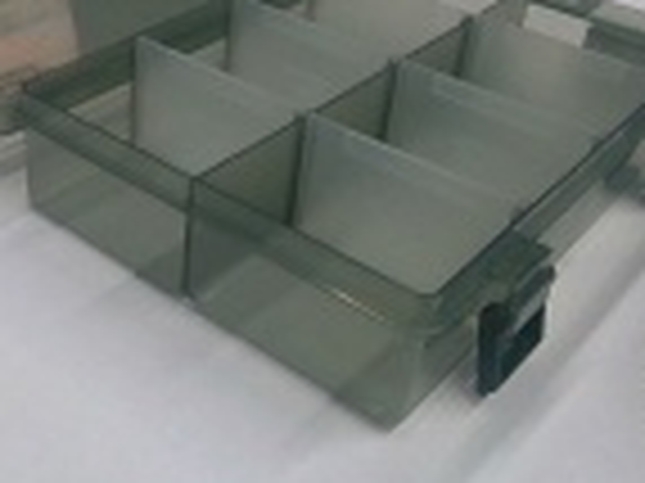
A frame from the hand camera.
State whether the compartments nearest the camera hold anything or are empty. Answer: The nearest compartments look empty.
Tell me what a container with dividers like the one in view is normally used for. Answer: It is normally used for storing and sorting small items.
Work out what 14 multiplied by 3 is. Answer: It's 42.
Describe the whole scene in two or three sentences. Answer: A translucent, grey-green plastic organizer with several divided compartments sits on a white surface. A dark latch is attached to its side near the right of the view. The image is rather blurry, and parts of other things show along the top edge.
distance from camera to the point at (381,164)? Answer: 26 centimeters
